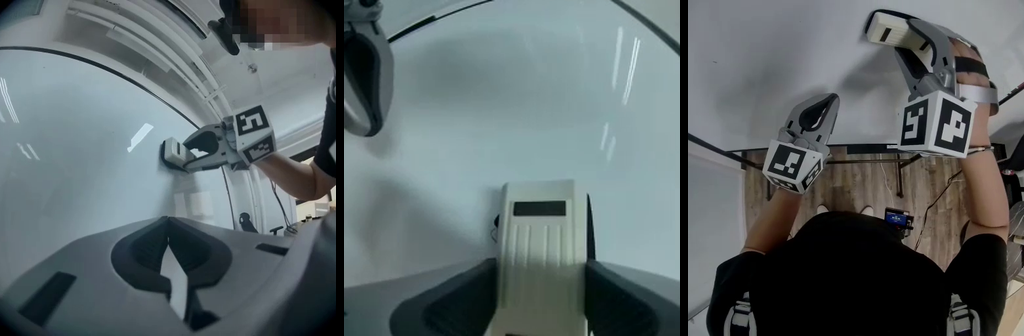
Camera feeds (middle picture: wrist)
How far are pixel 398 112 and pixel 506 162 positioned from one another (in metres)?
0.238

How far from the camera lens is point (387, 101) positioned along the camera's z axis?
0.151 metres

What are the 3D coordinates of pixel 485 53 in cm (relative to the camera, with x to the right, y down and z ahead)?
(-5.0, -20.1, 30.1)

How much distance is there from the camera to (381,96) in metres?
0.145

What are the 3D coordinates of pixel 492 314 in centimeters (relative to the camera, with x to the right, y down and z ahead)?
(-1.3, 7.8, 8.5)

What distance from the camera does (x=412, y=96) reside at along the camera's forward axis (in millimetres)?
301

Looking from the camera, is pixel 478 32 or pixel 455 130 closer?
pixel 455 130

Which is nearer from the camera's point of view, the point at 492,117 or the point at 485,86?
the point at 492,117

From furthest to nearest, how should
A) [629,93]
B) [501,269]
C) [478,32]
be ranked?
[478,32] > [629,93] > [501,269]

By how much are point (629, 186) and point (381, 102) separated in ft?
0.709

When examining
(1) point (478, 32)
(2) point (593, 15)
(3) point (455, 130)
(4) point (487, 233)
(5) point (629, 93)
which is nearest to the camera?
(4) point (487, 233)

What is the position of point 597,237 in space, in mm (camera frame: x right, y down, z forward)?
(57, 48, 114)

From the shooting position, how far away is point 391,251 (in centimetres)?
16.0

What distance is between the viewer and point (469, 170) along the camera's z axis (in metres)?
0.177

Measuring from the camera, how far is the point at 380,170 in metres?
0.227

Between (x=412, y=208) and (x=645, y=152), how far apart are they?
0.728 feet

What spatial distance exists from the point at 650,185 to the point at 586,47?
0.733 feet

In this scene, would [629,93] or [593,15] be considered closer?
[629,93]

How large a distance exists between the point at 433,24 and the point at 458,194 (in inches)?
28.67

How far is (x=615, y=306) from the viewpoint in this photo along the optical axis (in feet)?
0.187

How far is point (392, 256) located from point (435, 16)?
0.828 metres

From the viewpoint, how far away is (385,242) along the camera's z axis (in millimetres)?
168

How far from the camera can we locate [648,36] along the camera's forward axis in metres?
0.212
